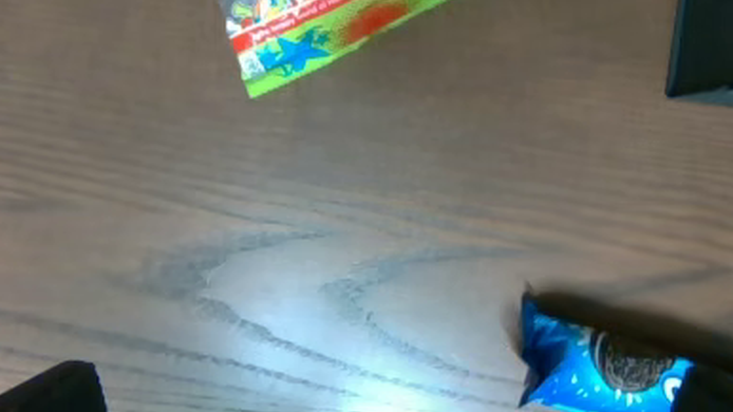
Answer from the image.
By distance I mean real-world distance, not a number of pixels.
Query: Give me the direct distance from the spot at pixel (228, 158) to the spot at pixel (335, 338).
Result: 11.3 cm
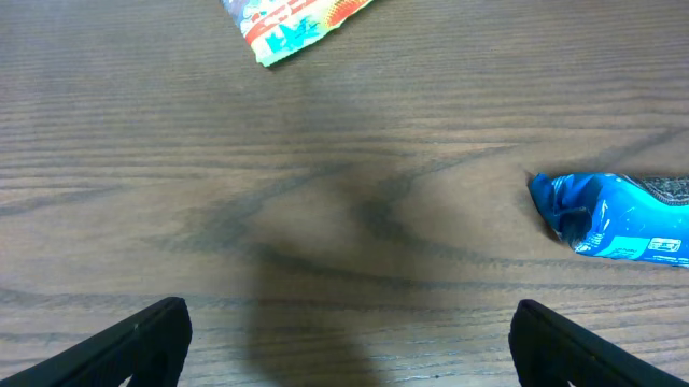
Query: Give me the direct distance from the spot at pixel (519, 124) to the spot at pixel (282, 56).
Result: 16.1 cm
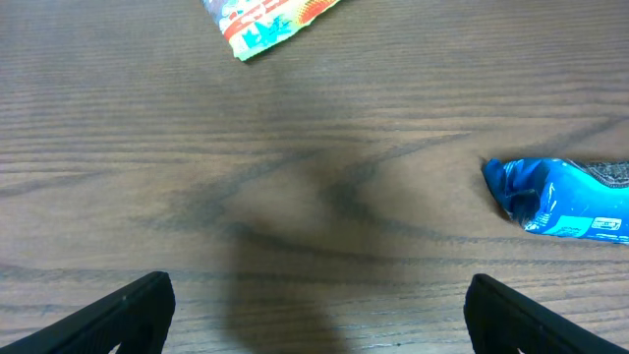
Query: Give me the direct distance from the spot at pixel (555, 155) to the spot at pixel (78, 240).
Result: 31.6 cm
